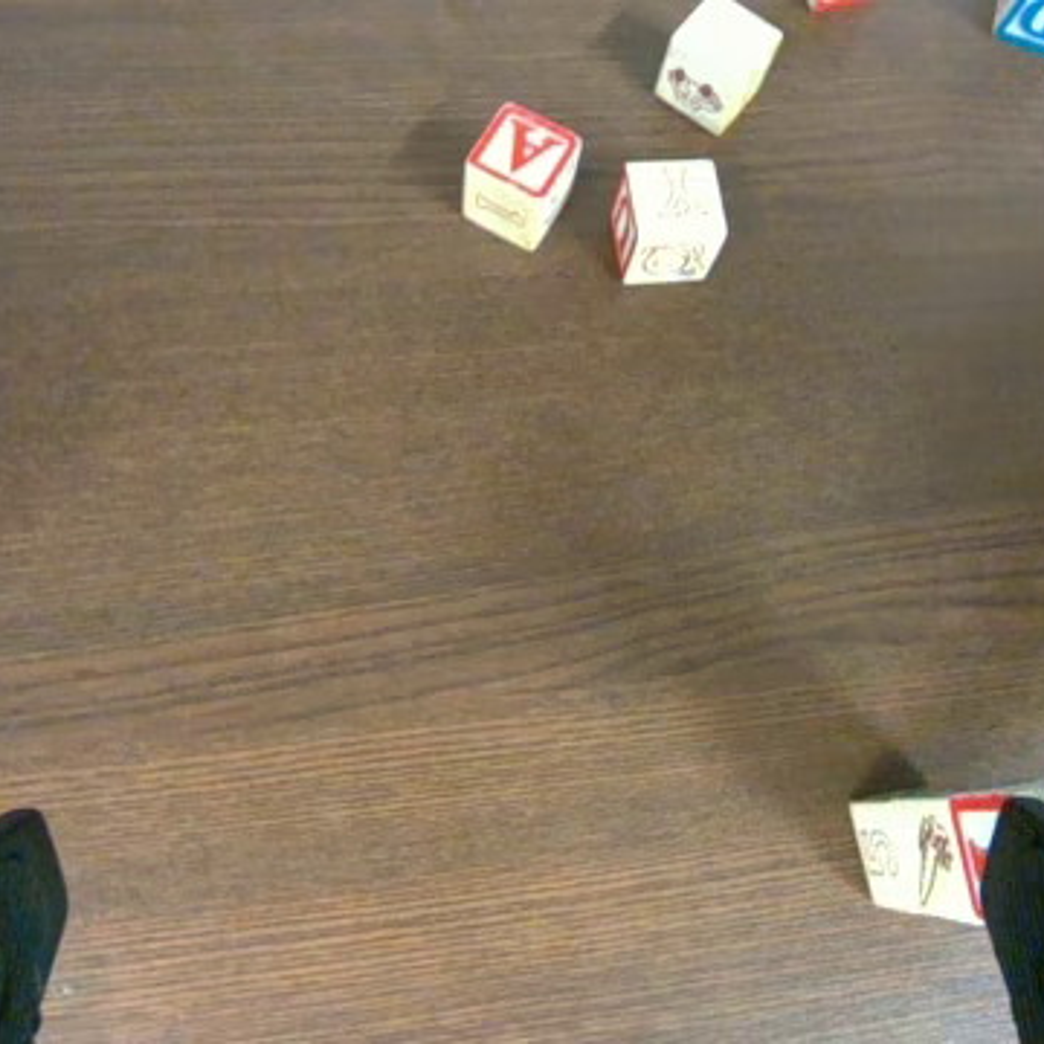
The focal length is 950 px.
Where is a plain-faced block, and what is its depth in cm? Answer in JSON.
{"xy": [523, 158], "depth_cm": 31.2}
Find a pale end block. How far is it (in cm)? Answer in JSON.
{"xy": [665, 207], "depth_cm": 31.2}
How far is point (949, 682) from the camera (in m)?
0.308
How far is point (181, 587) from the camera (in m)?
0.293
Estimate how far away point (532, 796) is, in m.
0.285
